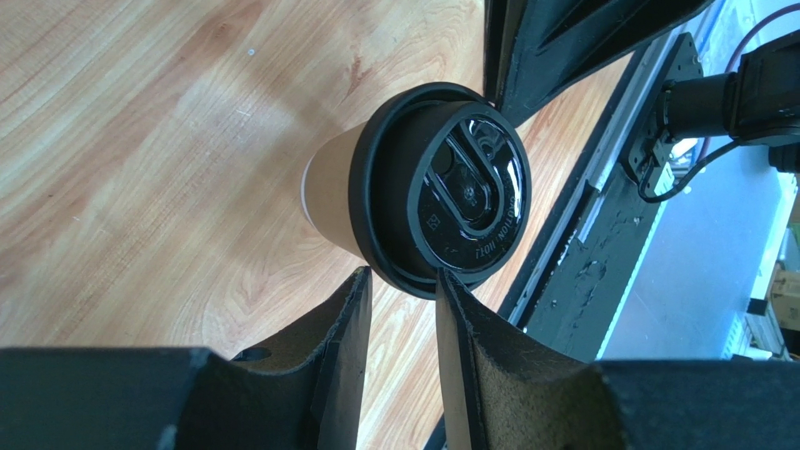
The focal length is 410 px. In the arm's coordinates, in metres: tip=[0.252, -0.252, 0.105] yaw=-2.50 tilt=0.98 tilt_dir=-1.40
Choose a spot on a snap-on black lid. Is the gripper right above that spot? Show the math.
Snap-on black lid: at (440, 172)
Spot straight below the gripper: (400, 279)
Error right in the image ≈ 0.011 m
Error up in the image ≈ 0.039 m
Image right, in the arm's axes = (cos(yaw), sin(yaw)) = (cos(-2.50), sin(-2.50)) = (-0.801, -0.598)
Image up, in the arm's axes = (-sin(yaw), cos(yaw)) = (0.598, -0.801)
Move = error right × image right + error up × image up = 0.011 × (-0.801, -0.598) + 0.039 × (0.598, -0.801) = (0.015, -0.038) m
Goal = tip + move = (0.252, -0.252) + (0.015, -0.038) = (0.267, -0.290) m
Length of the move = √(0.015² + (-0.038)²) = 0.041 m
Lined up (within 0.02 m)? 0.041 ≥ 0.02, so no
